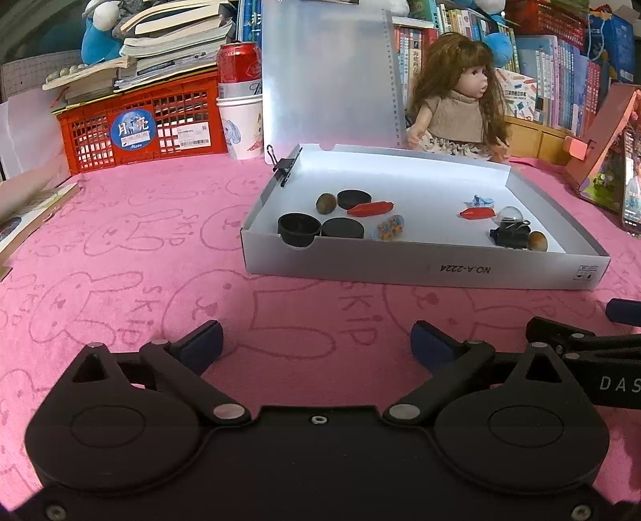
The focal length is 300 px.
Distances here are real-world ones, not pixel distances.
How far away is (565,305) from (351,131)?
376 millimetres

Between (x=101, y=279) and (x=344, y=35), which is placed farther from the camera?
(x=344, y=35)

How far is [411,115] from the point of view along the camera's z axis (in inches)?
17.69

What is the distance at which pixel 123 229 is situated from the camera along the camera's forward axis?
0.26 m

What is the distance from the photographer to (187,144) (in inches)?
18.22

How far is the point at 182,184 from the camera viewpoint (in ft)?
1.16

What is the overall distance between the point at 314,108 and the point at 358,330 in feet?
1.22

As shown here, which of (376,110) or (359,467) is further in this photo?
(376,110)

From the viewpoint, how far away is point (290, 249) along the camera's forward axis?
0.19 meters

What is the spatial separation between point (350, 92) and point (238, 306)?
0.39m

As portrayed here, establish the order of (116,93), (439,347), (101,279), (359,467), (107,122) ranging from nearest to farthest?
1. (359,467)
2. (439,347)
3. (101,279)
4. (116,93)
5. (107,122)

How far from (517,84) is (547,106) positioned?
0.10 meters

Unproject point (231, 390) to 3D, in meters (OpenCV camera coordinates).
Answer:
(-0.042, 0.068, 0.130)

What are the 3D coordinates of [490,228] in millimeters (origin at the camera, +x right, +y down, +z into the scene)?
(167, -23, 257)

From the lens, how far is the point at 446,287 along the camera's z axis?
0.19 metres

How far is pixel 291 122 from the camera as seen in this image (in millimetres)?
417

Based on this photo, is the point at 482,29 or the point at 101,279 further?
the point at 482,29

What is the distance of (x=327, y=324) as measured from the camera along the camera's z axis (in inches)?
6.60

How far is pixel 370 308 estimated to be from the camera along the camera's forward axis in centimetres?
17.7

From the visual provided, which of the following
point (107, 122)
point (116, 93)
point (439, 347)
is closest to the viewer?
point (439, 347)

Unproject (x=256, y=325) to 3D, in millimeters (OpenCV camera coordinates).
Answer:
(-36, 42, 166)

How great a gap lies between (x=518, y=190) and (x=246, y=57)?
16.14 inches

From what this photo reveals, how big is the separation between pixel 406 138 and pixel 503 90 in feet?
0.89
